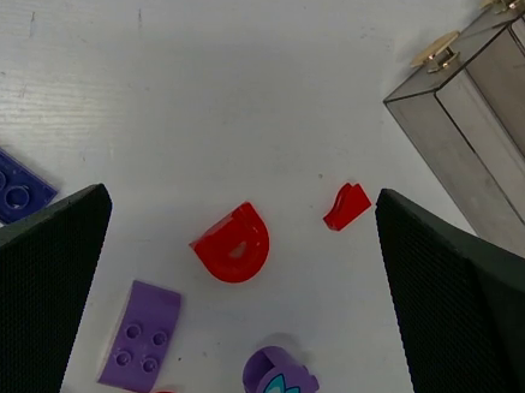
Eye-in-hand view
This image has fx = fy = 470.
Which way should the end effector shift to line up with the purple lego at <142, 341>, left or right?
Left
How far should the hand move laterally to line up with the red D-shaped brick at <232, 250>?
1.1 cm left
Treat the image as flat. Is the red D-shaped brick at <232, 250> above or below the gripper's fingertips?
Below
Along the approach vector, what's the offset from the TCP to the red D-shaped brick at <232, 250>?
Roughly 5.3 cm
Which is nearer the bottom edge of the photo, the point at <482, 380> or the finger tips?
The point at <482, 380>
